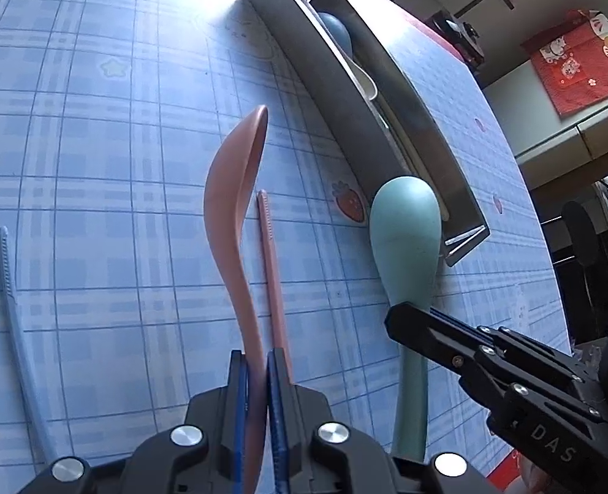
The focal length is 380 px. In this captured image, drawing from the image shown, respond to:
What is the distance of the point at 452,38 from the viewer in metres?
1.156

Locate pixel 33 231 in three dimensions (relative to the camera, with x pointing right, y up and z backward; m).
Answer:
(-0.108, 0.008, -0.124)

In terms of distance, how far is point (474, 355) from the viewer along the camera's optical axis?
0.487 feet

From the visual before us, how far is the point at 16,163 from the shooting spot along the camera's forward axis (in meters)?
0.127

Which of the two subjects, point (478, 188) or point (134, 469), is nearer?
point (134, 469)

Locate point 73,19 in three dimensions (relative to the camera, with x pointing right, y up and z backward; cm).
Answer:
(-13.2, 14.2, -16.7)

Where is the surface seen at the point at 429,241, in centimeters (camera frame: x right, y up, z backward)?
(5.9, 0.3, -17.1)

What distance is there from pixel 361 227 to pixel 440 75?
39.3 centimetres

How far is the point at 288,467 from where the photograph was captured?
6.9cm

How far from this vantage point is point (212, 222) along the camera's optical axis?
0.375 feet

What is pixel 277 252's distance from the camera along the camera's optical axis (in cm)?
19.8

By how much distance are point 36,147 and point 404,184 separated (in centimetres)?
17.5

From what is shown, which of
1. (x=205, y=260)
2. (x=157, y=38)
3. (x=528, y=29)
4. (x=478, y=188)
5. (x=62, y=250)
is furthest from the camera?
(x=528, y=29)

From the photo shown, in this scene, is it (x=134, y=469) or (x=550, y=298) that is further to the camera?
(x=550, y=298)

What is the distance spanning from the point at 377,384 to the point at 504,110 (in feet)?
6.461

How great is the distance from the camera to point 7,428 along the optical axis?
9.3cm

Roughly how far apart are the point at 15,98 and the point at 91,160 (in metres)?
0.056

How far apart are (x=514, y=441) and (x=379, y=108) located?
28.1cm

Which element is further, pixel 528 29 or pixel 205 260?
pixel 528 29

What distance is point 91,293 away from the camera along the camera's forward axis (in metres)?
0.132

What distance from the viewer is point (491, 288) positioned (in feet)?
1.157

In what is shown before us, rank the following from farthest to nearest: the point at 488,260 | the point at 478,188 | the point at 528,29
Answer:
the point at 528,29
the point at 478,188
the point at 488,260

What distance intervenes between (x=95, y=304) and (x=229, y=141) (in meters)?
0.083
